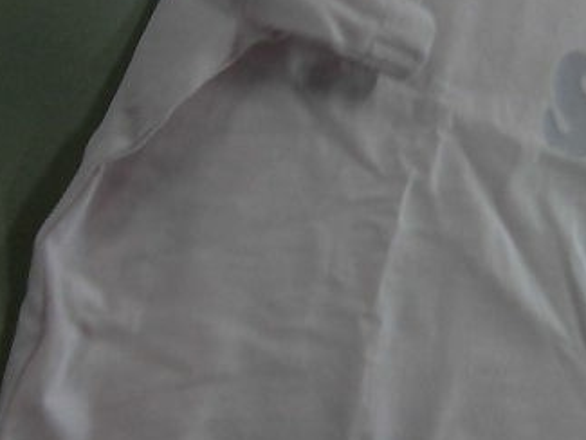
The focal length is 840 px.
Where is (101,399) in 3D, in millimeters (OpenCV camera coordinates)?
(-47, 44, 214)

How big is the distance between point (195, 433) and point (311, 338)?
0.04 metres

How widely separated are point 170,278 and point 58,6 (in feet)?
0.23

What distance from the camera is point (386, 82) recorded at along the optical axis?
0.787 feet

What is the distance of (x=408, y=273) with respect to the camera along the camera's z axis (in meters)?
0.25

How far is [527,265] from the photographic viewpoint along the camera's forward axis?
269 millimetres

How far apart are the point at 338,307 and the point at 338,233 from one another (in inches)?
0.84

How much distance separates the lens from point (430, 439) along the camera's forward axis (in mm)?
260

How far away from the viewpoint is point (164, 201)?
216 mm

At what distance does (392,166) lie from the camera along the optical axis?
24.3 cm

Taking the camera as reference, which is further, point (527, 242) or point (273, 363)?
point (527, 242)

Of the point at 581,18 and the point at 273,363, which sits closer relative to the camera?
the point at 273,363

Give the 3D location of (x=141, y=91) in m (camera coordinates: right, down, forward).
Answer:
(-0.036, -0.031, 0.201)

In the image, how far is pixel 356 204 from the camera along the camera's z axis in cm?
24.0

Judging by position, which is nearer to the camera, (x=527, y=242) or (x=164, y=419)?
(x=164, y=419)

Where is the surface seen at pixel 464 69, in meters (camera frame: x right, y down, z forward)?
(0.052, -0.046, 0.251)

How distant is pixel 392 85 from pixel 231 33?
56mm

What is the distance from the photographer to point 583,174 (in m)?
0.28

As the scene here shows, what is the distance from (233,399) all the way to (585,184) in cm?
13.7

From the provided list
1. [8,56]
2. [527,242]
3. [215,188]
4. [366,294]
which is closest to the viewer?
[8,56]

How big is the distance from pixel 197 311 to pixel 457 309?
0.08 metres

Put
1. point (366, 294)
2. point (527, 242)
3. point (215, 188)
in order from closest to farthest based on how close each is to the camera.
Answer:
point (215, 188) → point (366, 294) → point (527, 242)

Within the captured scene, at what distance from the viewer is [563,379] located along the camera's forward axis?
281 millimetres
